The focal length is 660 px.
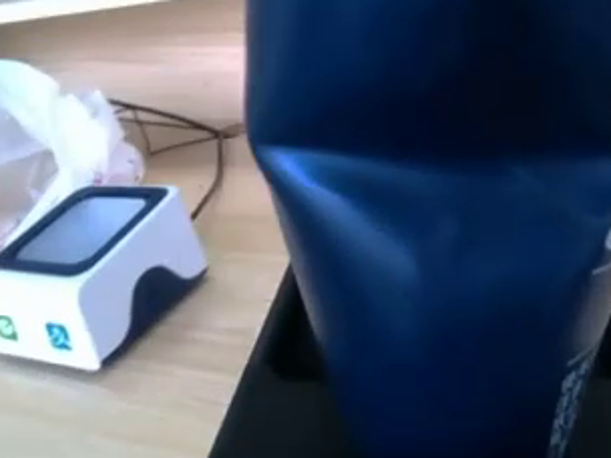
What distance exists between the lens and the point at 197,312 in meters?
0.45

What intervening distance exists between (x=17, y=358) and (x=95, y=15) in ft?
1.65

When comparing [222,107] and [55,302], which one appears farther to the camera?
[222,107]

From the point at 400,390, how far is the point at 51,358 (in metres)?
0.39

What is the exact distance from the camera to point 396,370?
0.06 metres

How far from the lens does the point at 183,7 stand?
2.451 ft

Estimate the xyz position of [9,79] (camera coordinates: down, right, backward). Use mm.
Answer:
(-140, -272, -647)

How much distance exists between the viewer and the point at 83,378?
1.343ft

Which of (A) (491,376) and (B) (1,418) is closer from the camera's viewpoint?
(A) (491,376)

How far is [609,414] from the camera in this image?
2.89 inches

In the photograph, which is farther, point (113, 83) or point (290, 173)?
point (113, 83)

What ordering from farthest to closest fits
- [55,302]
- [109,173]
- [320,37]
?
[109,173]
[55,302]
[320,37]

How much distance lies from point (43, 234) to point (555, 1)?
46.1 centimetres

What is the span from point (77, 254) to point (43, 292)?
0.110 feet

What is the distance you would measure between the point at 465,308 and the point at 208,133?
74.3 centimetres

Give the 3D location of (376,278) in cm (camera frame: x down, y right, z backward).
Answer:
(0.4, 0.6, -5.5)

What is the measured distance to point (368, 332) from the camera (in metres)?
0.06

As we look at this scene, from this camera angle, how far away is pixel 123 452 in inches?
13.54

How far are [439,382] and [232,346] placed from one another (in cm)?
35.0

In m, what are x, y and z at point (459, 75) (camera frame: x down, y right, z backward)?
(-0.011, 0.011, -0.045)

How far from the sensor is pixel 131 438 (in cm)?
35.1

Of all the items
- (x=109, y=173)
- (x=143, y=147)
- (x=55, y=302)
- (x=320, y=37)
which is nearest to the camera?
(x=320, y=37)

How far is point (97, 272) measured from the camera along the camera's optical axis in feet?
1.31
